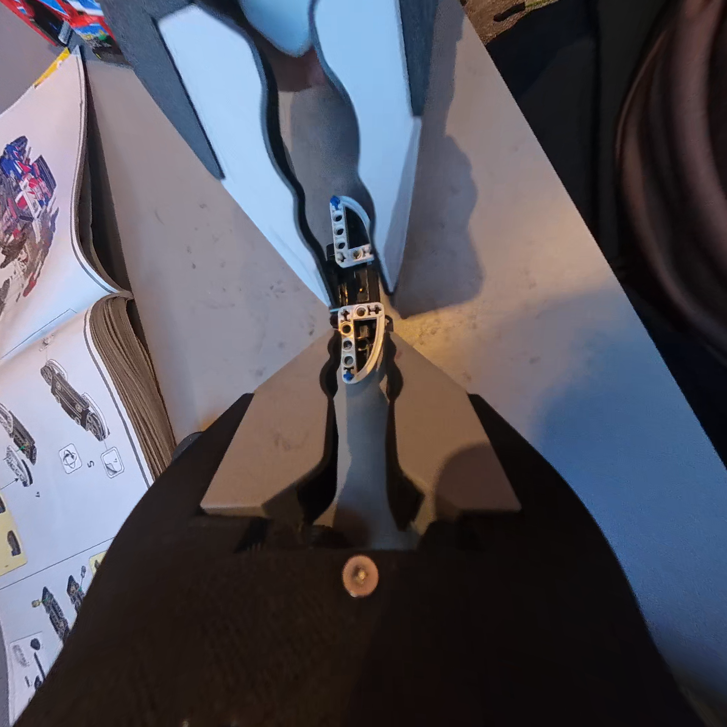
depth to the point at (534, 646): 43 millimetres
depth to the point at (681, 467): 122 millimetres
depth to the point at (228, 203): 206 millimetres
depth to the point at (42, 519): 206 millimetres
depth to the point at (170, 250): 218 millimetres
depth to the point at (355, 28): 89 millimetres
